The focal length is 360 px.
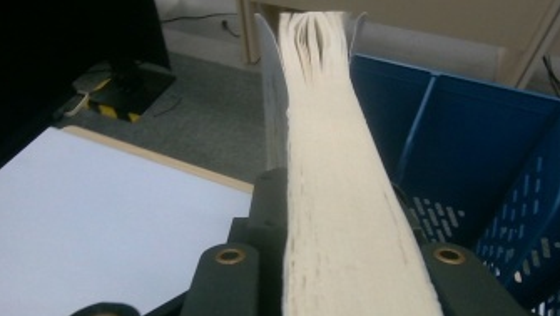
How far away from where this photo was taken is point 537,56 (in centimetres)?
128.6

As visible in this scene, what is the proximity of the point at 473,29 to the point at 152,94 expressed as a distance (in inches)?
53.66

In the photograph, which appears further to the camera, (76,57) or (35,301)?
(76,57)

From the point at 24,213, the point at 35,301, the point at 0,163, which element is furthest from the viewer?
the point at 0,163

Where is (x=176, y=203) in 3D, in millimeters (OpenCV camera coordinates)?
(-150, 66, 528)

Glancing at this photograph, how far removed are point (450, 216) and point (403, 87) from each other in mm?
151

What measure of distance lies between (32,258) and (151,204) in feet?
0.537

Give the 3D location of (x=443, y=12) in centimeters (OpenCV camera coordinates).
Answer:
(59.7, -52.8, 133.1)

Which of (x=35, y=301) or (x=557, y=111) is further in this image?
(x=35, y=301)

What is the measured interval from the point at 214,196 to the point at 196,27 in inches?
71.96

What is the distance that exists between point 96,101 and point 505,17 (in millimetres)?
1686

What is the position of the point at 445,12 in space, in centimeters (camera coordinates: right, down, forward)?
(60.2, -52.8, 132.9)

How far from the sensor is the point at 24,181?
0.567 metres

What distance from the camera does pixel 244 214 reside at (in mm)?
510

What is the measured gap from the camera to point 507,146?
266mm

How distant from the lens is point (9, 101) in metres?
1.345

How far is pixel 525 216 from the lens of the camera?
0.227 meters

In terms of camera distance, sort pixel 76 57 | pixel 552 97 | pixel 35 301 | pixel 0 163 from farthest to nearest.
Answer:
pixel 76 57
pixel 0 163
pixel 35 301
pixel 552 97

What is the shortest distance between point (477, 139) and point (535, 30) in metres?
1.290

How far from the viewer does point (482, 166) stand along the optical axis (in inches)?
11.35

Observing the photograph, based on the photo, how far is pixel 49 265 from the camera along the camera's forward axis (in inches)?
18.48

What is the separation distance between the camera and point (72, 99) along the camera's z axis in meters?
1.680

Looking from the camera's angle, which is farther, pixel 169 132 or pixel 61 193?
pixel 169 132
